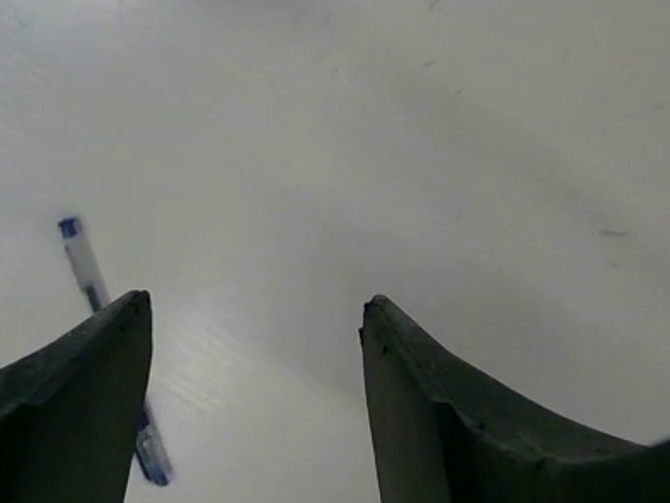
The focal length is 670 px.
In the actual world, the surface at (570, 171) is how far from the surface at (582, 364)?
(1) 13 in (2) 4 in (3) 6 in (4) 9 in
(2)
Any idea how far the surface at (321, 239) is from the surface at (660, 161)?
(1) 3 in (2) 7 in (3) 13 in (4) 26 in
(2)
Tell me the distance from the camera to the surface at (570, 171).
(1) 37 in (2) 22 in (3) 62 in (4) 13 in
(4)
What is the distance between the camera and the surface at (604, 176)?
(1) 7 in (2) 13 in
(2)
